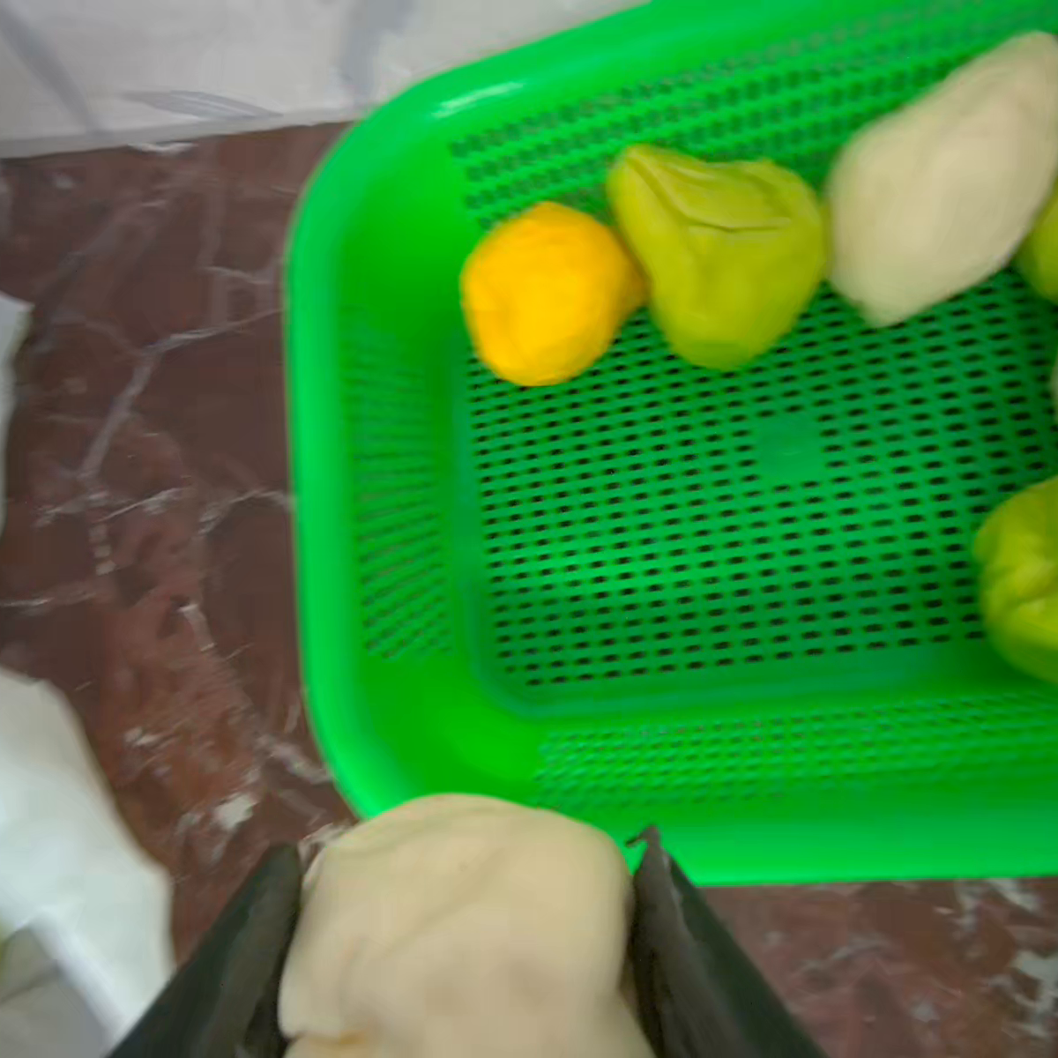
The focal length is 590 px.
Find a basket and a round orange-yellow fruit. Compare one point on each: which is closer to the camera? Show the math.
Basket: at (636, 578), depth ≈ 26.8 cm
Round orange-yellow fruit: at (554, 280), depth ≈ 23.1 cm
Comparison: 23.1 < 26.8
Answer: round orange-yellow fruit
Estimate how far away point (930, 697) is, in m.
0.228
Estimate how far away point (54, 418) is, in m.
0.367
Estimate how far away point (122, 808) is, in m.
0.313
